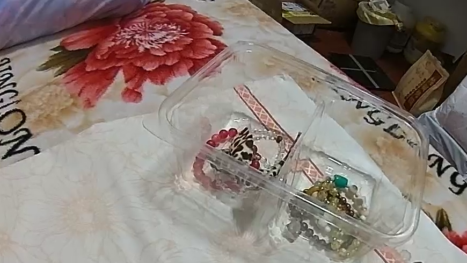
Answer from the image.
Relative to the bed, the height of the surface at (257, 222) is 0.0 centimetres.
